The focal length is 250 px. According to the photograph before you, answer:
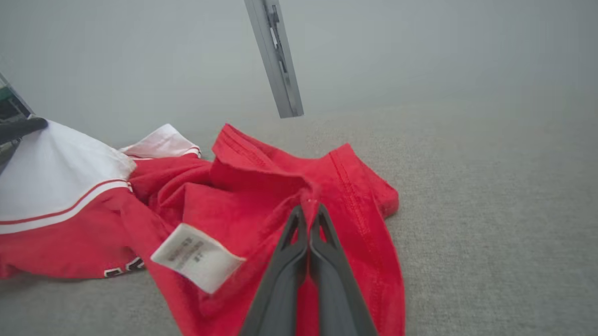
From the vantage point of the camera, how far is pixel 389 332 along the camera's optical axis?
0.380 feet

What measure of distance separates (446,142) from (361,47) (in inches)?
15.97

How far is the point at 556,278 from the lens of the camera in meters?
0.124

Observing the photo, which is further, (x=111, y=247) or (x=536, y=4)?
(x=536, y=4)

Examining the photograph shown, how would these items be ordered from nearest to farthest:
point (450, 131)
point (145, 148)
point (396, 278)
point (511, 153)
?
point (396, 278) < point (511, 153) < point (450, 131) < point (145, 148)

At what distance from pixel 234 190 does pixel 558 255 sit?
0.692ft

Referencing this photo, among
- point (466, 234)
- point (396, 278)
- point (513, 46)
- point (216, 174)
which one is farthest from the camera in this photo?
point (513, 46)

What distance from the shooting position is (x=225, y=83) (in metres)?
0.696

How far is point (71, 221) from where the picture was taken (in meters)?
0.214

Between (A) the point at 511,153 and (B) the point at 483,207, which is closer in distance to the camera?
(B) the point at 483,207

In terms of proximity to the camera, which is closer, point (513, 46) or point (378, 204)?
point (378, 204)

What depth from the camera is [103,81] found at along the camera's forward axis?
2.572 feet

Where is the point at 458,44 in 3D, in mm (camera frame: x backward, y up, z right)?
(-519, 255, 329)

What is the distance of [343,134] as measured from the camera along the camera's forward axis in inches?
12.07

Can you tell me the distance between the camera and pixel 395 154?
245 millimetres

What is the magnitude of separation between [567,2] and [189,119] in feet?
3.005

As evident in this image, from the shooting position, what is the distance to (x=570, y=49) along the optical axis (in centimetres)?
46.8

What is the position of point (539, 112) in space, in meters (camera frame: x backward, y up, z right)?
(-0.267, 0.063, 0.267)

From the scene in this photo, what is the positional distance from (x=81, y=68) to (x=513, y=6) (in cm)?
110.7

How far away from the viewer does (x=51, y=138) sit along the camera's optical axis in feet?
0.802

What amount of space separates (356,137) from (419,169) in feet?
0.295

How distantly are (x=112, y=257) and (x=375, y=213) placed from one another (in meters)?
0.208

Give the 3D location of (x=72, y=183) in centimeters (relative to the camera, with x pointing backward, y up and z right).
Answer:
(-23.0, -1.4, -21.1)
